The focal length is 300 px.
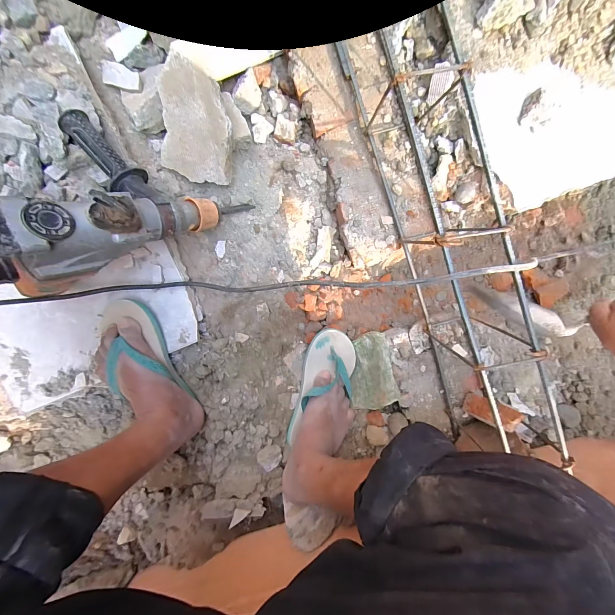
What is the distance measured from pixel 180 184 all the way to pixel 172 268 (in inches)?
6.38

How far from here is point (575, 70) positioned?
0.478m

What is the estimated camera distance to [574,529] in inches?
8.36

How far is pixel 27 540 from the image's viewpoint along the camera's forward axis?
10.31 inches

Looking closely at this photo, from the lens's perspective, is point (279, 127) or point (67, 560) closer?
point (67, 560)

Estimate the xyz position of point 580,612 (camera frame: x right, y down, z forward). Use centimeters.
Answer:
(18.0, 20.1, 19.5)

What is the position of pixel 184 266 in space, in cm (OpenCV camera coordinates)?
(-22.5, -7.4, 54.0)

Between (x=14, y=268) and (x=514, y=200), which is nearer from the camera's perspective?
(x=14, y=268)

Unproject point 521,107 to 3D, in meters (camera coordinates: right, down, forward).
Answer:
(0.350, -0.327, 0.483)

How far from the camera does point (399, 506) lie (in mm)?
319

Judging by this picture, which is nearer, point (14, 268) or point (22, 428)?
point (14, 268)

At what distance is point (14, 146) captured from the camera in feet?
1.541

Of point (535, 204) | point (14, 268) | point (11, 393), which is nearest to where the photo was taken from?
point (14, 268)

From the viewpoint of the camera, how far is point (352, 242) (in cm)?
57.7

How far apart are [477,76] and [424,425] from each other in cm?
55.4

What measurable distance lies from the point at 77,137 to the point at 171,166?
0.134 m

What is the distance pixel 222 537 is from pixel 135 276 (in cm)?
56.9

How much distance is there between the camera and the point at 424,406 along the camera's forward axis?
61.3 centimetres

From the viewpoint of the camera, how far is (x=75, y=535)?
0.969ft

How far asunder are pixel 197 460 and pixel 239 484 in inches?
4.04

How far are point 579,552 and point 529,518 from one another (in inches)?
1.18

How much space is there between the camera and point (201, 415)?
576 mm

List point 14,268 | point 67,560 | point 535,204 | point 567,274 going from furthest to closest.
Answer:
1. point 567,274
2. point 535,204
3. point 14,268
4. point 67,560
